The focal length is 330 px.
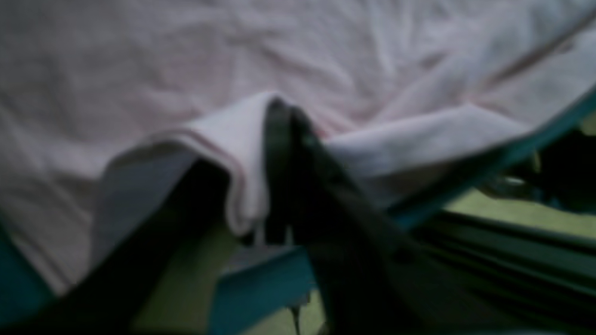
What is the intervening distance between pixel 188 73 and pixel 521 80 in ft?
0.674

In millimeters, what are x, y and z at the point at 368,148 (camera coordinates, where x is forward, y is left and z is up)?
(183, -38, 10)

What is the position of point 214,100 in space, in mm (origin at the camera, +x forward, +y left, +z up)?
(175, 46, 37)

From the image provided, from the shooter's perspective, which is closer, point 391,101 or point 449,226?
point 391,101

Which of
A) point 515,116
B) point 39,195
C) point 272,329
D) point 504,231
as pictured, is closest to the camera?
point 39,195

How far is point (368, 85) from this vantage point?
19.5 cm

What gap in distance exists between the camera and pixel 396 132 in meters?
0.188

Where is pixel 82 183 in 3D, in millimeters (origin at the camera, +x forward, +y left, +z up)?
(156, 109, -8)

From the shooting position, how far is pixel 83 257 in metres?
0.156

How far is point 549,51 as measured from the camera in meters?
0.220

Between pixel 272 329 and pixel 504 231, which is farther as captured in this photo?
pixel 272 329

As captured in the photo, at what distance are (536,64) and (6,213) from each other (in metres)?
0.318

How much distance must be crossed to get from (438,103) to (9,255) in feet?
0.811

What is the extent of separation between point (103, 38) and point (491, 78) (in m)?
0.229

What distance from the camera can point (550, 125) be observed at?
0.714ft

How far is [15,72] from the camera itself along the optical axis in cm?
14.9

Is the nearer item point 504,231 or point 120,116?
point 120,116

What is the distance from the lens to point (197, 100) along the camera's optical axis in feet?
0.565

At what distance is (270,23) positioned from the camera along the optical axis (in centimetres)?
18.3

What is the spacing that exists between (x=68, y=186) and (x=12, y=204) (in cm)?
2.7

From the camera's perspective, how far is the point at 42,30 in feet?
0.498

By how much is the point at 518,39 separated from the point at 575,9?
0.047 meters

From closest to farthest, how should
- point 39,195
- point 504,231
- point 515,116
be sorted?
1. point 39,195
2. point 515,116
3. point 504,231
